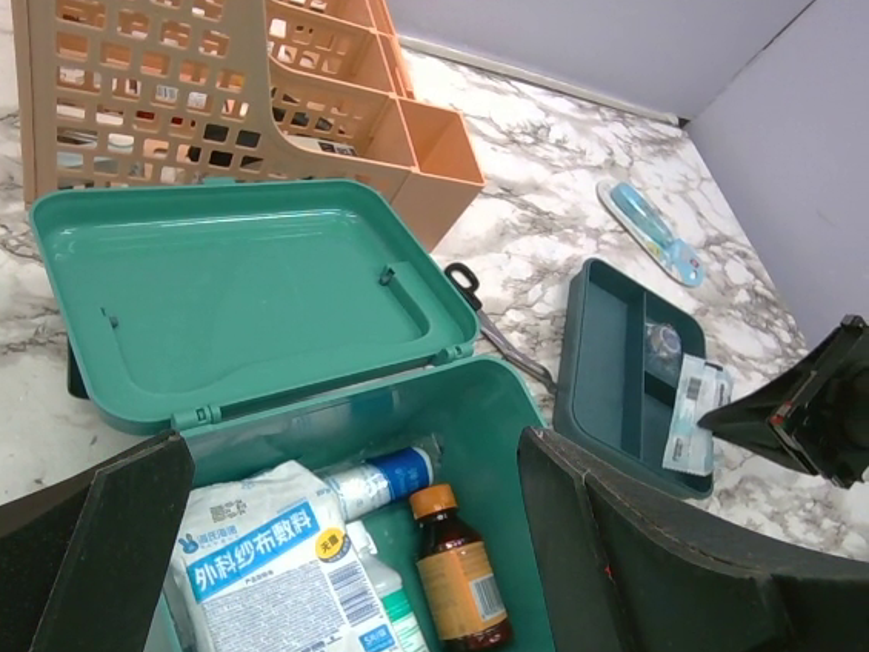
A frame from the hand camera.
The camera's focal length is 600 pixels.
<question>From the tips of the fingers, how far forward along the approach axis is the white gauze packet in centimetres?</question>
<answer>1.7 cm</answer>
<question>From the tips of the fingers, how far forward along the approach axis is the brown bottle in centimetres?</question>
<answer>4.9 cm</answer>
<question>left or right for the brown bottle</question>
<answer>Right</answer>
